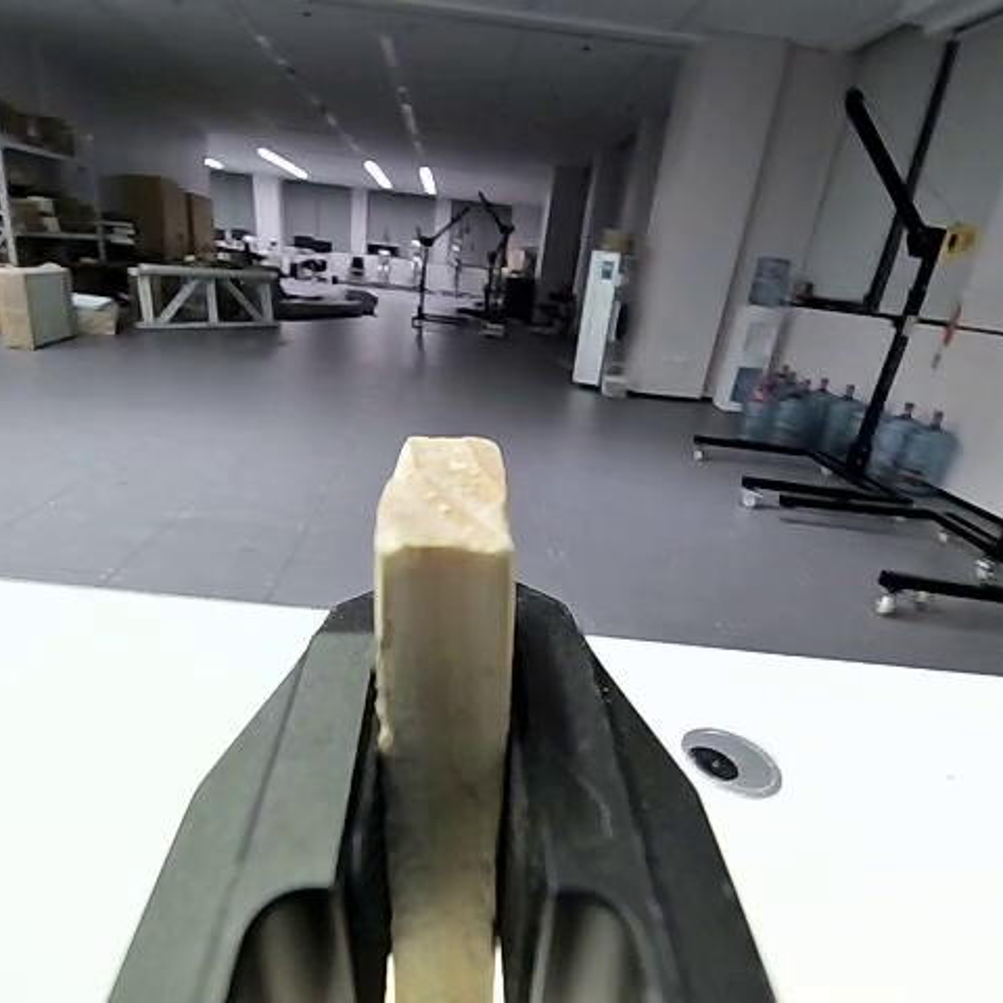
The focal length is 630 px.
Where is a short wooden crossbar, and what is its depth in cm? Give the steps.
Pixel: (441, 627)
Edge pixels: (377, 719), (508, 719)
Size in the image = 508 − 377 = 131 px
Actual size ≈ 1.3 cm
Depth = focal length × actual size / size in the image = 630 × 1.3 / 131 = 6.3 cm
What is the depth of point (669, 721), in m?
0.42
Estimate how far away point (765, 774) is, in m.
0.39
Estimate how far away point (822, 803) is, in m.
0.37
